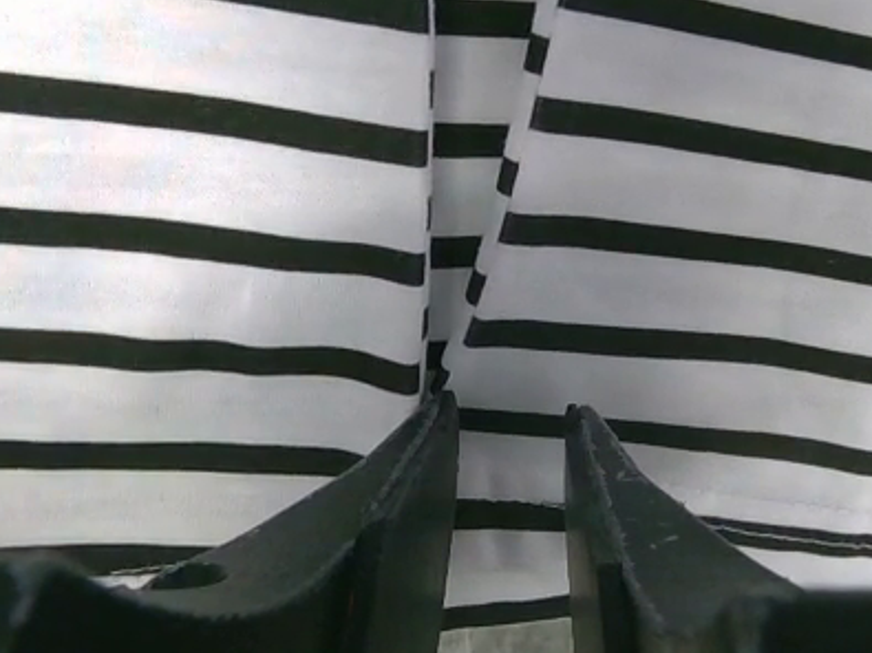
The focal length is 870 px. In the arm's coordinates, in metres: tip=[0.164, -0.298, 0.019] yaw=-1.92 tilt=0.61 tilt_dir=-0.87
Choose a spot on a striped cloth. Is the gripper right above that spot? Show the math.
Striped cloth: at (166, 257)
Going straight down, the gripper lands at: (504, 412)
Gap right in the image ≈ -0.051 m
Gap up in the image ≈ 0.032 m
Image right, in the arm's axes = (cos(yaw), sin(yaw)) = (cos(-1.92), sin(-1.92)) = (-0.342, -0.940)
Image up, in the arm's axes = (-sin(yaw), cos(yaw)) = (0.940, -0.342)
Move = gap right × image right + gap up × image up = -0.051 × (-0.342, -0.940) + 0.032 × (0.940, -0.342) = (0.048, 0.037) m
Target = tip + move = (0.164, -0.298) + (0.048, 0.037) = (0.212, -0.261) m
Length of the move = √(0.048² + 0.037²) = 0.061 m
Lined up (within 0.02 m)? 0.061 ≥ 0.02, so no
